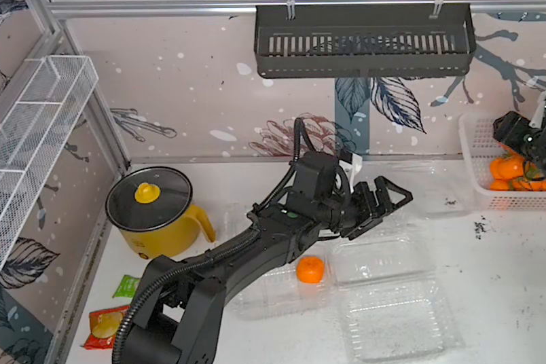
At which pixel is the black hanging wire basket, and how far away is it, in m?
(426, 39), 0.956 m
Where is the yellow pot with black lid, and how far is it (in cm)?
(153, 209), 108.3 cm
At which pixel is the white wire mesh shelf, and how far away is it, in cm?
(61, 83), 94.4 cm
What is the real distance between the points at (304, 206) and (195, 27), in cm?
51.2
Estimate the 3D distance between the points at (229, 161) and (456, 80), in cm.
58.7
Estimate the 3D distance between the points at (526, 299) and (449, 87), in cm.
49.8
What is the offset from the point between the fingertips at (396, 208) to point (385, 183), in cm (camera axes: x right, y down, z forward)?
-2.8, -4.3, -8.1
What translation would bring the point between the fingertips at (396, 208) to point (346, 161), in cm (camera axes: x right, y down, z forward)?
-9.0, -8.1, -2.6
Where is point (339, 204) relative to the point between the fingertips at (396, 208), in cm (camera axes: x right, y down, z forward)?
-10.4, -0.8, -11.4
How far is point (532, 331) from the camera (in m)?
0.941
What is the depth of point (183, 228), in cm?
98.3
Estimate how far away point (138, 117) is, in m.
1.187
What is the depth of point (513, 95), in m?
1.156
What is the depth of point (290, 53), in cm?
94.5
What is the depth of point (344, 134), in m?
1.235
